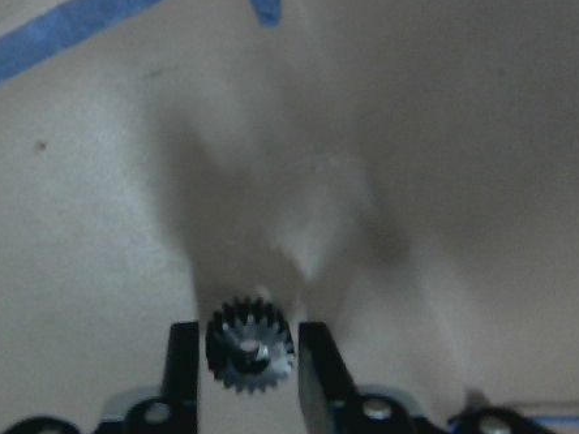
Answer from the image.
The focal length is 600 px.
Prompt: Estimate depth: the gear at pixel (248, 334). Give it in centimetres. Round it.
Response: 15

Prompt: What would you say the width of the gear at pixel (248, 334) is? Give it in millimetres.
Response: 22

